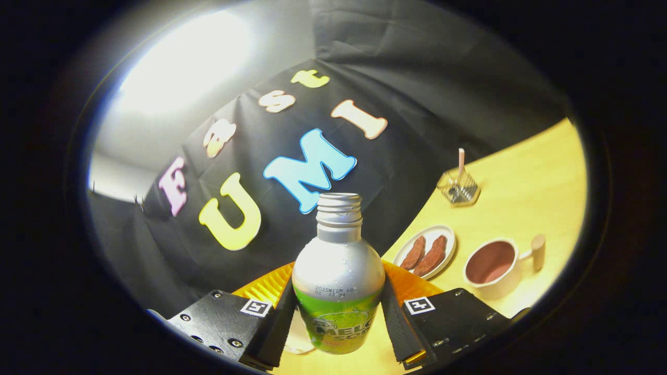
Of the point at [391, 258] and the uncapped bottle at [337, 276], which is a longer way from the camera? the point at [391, 258]
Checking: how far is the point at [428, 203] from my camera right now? approximately 24 in
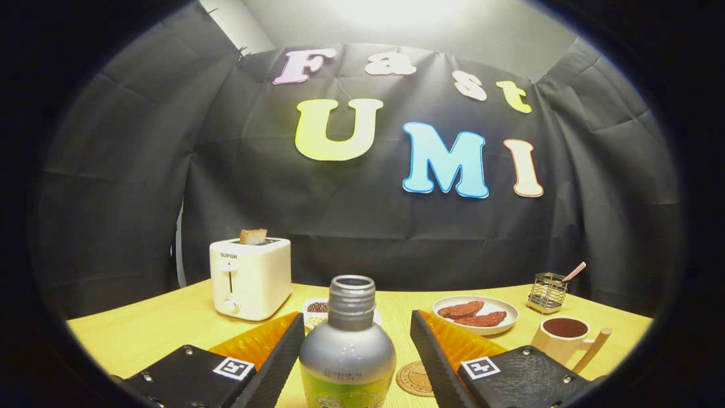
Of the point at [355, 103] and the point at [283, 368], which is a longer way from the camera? the point at [355, 103]
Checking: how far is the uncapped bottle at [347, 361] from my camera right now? approximately 3 in
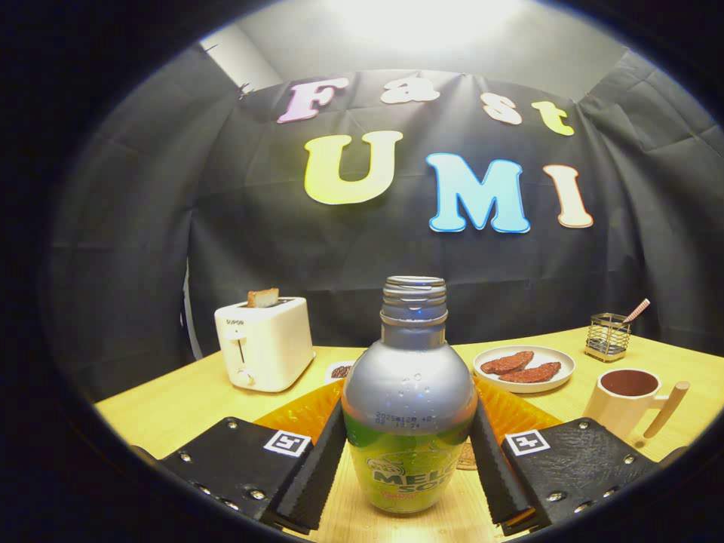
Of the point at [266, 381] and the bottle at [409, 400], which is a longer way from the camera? the point at [266, 381]
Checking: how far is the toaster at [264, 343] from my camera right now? approximately 14 in
